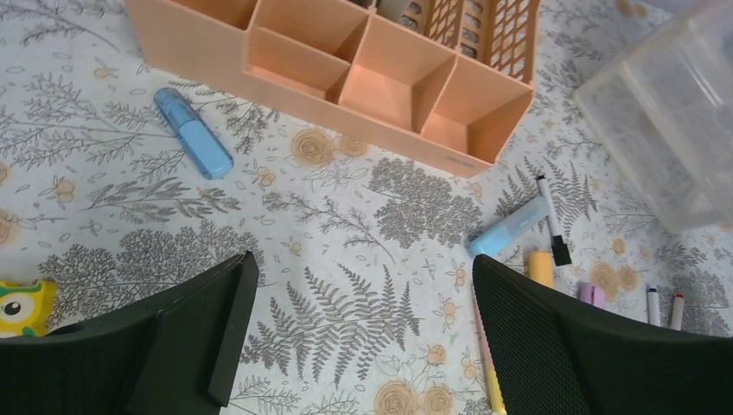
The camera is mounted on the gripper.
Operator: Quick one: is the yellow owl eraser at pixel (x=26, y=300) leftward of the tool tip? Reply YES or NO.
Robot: YES.
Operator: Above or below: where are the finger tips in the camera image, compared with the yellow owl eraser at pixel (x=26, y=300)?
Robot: Above.
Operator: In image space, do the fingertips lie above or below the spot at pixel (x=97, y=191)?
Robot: Below.
